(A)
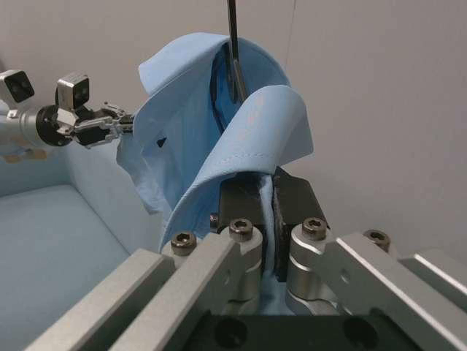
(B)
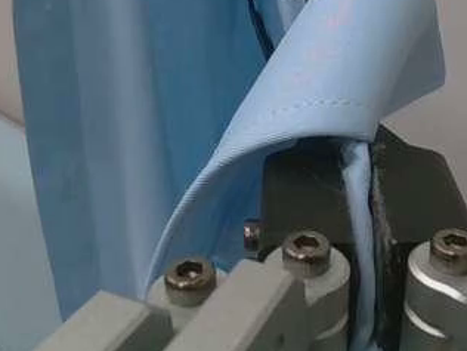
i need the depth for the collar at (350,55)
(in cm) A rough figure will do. 16 centimetres.
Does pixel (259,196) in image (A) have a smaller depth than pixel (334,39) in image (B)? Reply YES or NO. YES.
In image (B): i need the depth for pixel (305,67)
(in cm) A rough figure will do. 17 centimetres.
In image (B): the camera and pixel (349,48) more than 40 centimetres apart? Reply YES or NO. NO.
